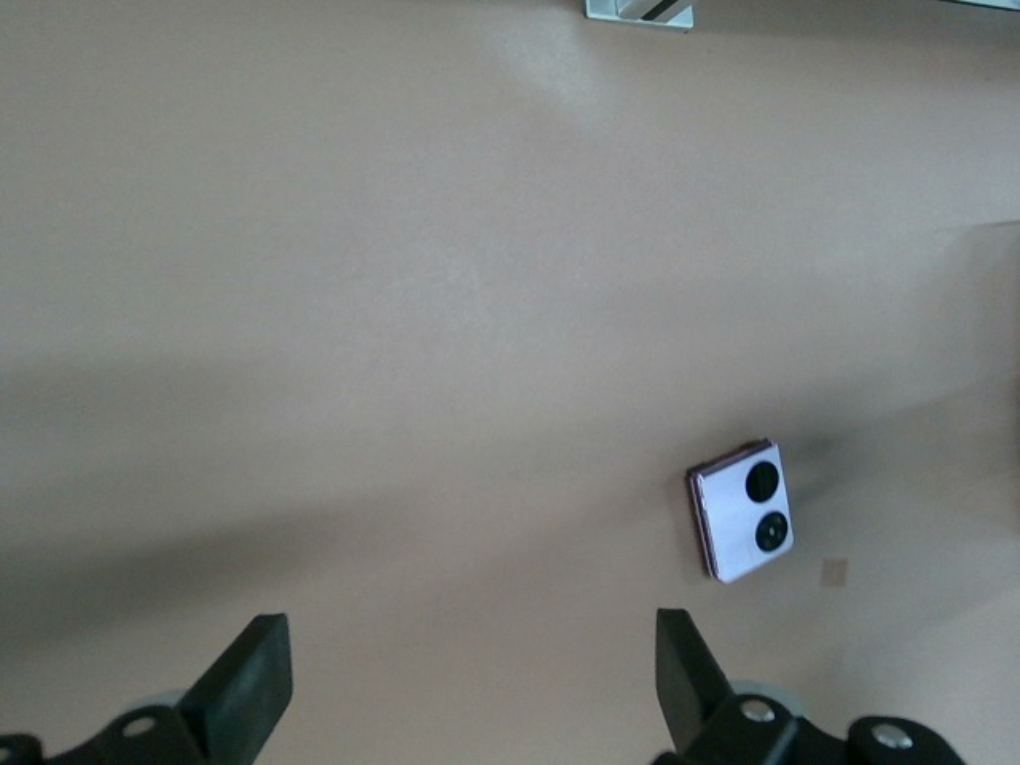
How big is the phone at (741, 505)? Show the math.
True size: about 8.9 cm
Edge pixels: (730, 453), (755, 569)
Size in the image = sqrt((755 - 730)^2 + (569 - 453)^2) = 119 px
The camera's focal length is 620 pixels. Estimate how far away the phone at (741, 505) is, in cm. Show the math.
Depth = focal length * true size / size in the image = 620 * 8.9 / 119 = 46.4 cm
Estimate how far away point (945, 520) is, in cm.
56.1
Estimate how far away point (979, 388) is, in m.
0.565
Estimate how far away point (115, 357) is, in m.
0.298
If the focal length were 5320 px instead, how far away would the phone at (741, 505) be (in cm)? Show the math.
Depth = focal length * true size / size in the image = 5320 * 8.9 / 119 = 397.9 cm
